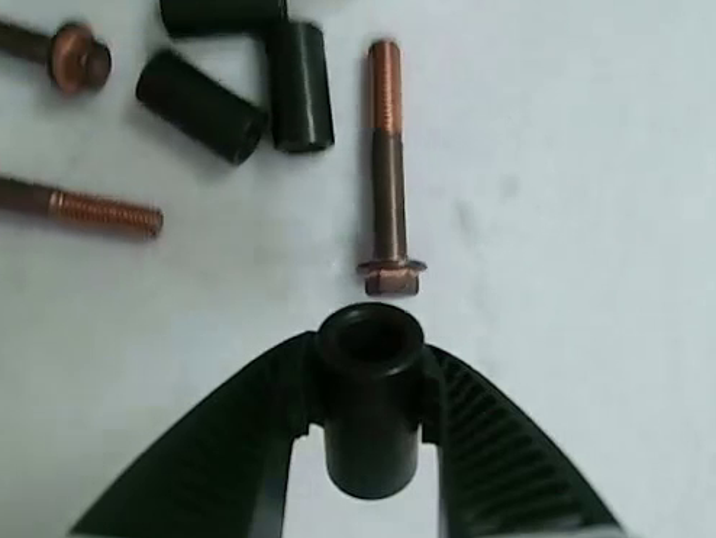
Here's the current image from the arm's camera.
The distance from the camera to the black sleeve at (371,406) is 116 millimeters.
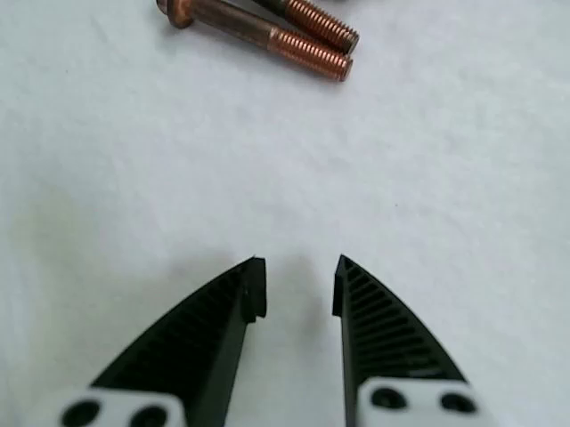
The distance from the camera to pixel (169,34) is 159 millimeters.
